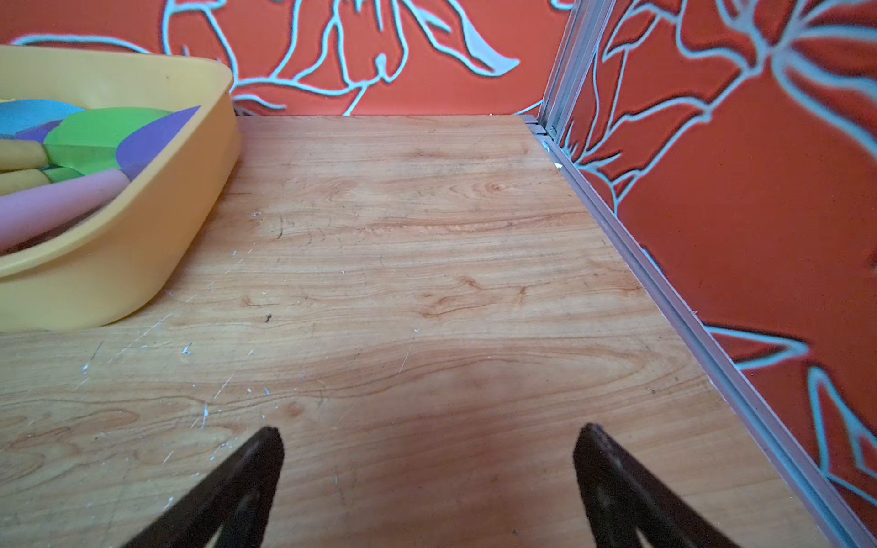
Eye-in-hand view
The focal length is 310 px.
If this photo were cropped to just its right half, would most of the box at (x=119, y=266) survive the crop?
no
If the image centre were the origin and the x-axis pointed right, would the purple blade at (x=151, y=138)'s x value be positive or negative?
negative
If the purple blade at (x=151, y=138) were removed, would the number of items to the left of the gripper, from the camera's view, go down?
yes
